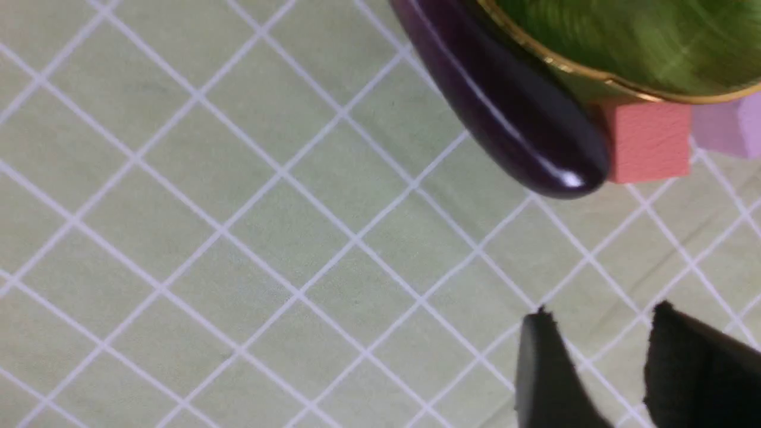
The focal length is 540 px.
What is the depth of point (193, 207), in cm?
24.8
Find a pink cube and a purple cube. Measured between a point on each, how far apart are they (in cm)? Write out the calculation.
Pink cube: pixel (648, 149), depth ≈ 24.0 cm
Purple cube: pixel (725, 131), depth ≈ 25.4 cm
Offset in the image plane ≈ 4.5 cm
Depth offset = 25.4 − 24.0 = 1.4 cm
Total distance = √(offset in the image plane² + depth offset²) = √(4.5² + 1.4²) = 4.7 cm
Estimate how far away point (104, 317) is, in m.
0.254
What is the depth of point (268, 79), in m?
0.239
